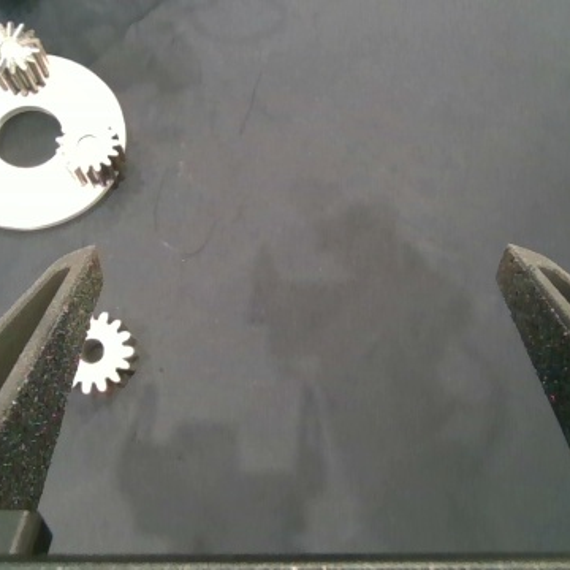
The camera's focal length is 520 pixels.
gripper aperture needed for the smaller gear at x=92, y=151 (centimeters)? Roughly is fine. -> 4
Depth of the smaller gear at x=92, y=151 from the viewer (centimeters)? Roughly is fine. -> 35
